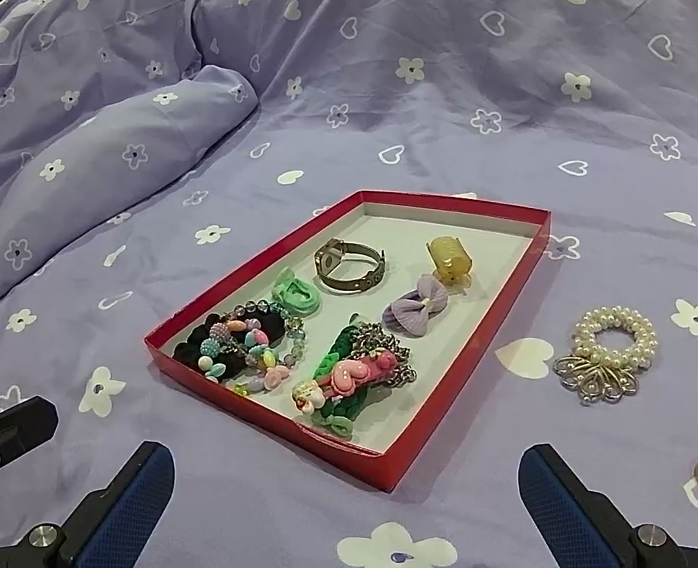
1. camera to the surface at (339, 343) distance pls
about 26.9 centimetres
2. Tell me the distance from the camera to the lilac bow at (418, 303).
about 28.7 centimetres
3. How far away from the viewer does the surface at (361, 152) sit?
about 58.8 centimetres
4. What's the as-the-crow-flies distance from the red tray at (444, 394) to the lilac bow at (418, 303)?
about 9.2 centimetres
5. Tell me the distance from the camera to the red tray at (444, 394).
about 20.6 centimetres
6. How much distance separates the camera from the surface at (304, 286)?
about 35.1 centimetres
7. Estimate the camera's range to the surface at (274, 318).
about 30.0 centimetres
